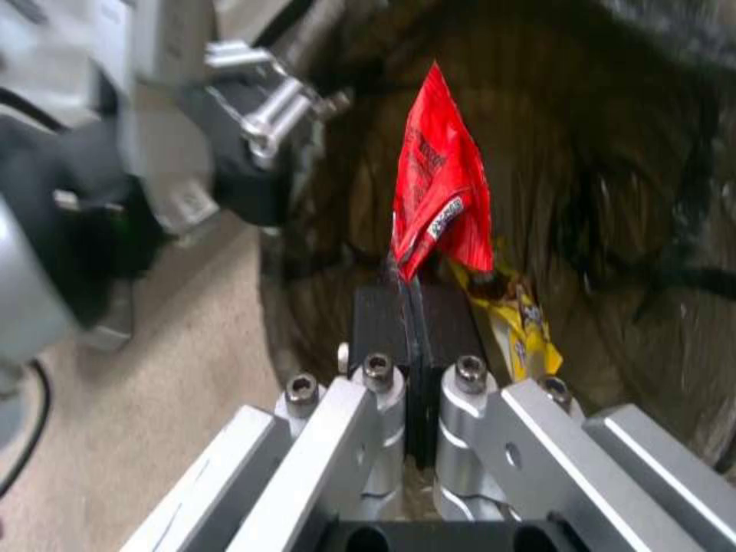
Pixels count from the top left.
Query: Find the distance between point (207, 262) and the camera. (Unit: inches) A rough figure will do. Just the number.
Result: 32
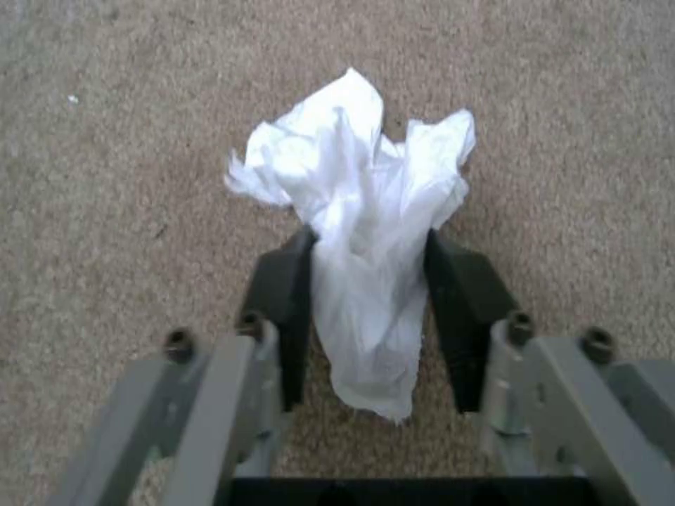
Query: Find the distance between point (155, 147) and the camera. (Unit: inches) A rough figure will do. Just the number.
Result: 5
